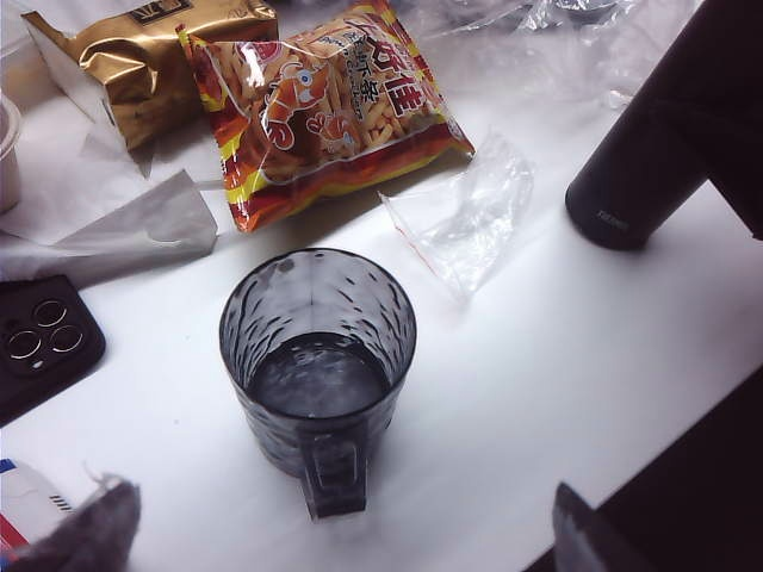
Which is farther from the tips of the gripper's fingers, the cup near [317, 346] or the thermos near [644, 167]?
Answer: The thermos.
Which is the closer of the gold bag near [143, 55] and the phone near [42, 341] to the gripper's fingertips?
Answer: The phone.
